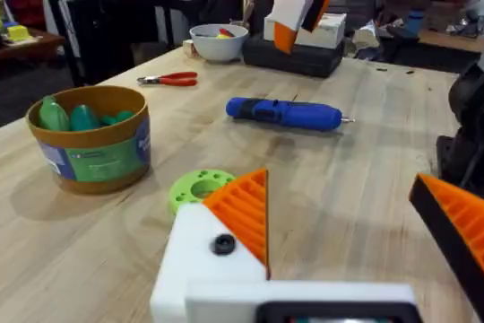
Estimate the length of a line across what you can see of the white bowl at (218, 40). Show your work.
Real size ≈ 12.4 cm
Edges: (193, 43), (242, 43)
Size in the image = 242 - 193 = 49 px
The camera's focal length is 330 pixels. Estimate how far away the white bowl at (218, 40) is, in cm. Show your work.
Depth = focal length × real size / size in the image = 330 × 12.4 / 49 = 83.5 cm
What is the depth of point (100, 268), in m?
0.333
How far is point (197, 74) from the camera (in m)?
0.765
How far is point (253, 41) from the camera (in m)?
0.827
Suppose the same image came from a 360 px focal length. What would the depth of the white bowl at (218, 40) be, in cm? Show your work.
Depth = focal length × real size / size in the image = 360 × 12.4 / 49 = 91.1 cm
